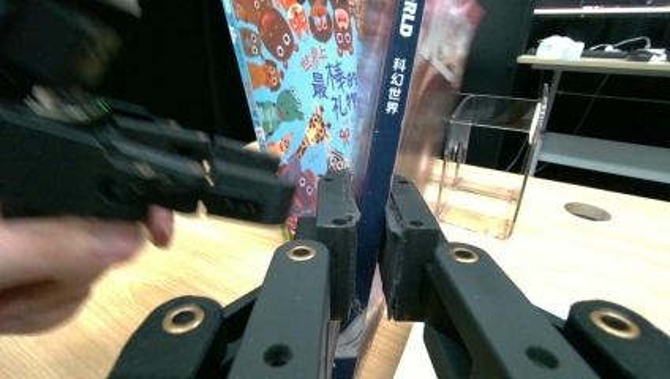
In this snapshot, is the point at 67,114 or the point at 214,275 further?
the point at 214,275

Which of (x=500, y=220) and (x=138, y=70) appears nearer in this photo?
(x=500, y=220)

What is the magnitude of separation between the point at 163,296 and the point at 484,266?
0.295 metres

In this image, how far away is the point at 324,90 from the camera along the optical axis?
1.251 feet

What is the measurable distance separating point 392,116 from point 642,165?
1.980 metres

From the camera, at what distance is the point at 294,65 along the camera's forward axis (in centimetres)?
33.6

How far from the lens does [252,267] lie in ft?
1.072

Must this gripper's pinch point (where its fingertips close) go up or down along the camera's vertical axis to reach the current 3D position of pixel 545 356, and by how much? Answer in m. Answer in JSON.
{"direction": "down", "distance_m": 0.017}

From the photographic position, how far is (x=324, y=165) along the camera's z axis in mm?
390

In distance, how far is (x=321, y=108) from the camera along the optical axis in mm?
377

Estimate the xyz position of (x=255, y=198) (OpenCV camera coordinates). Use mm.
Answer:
(-35, 4, 154)

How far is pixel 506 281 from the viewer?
63mm

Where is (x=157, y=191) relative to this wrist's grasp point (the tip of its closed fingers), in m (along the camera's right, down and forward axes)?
(-0.075, -0.006, 0.015)

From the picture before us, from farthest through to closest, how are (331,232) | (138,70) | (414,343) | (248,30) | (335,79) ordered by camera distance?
(138,70)
(335,79)
(248,30)
(414,343)
(331,232)

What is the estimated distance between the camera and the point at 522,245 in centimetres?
35.9

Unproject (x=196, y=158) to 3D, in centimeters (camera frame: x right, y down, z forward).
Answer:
(-7.9, -1.8, 19.7)

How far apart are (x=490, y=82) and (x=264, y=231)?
1550 mm

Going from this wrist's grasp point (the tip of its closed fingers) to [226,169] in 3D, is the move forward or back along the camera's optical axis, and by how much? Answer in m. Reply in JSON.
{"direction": "forward", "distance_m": 0.036}

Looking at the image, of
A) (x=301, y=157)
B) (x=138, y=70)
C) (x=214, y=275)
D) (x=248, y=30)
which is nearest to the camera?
(x=248, y=30)

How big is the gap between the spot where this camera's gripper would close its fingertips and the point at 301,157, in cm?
24.8

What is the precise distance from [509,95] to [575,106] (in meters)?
0.432

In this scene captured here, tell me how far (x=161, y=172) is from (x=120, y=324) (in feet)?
0.662

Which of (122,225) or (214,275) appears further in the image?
(214,275)

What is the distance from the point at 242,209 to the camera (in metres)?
0.154

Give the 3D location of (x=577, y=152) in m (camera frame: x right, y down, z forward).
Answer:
(1.164, -0.176, 1.630)

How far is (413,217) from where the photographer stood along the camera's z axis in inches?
3.18

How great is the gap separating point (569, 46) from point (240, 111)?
1.213m
